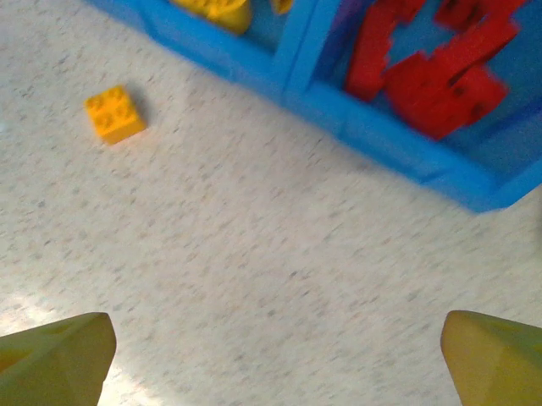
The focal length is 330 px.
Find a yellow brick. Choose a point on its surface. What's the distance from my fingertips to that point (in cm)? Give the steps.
Where the fingertips would meet: at (277, 329), depth: about 9.3 cm
Yellow brick: at (115, 118), depth: about 23.9 cm
Ahead = object depth - fingertip depth = 23.9 - 9.3 = 14.6 cm
Right of the fingertips: about -11.5 cm
Down from the fingertips: about -9.8 cm
Distance = sqrt(ahead^2 + right^2 + down^2) = sqrt(14.6^2 + (-11.5)^2 + (-9.8)^2) = 21.0 cm
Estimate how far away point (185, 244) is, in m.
0.243
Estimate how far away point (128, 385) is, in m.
0.225
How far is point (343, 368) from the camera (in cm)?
23.0
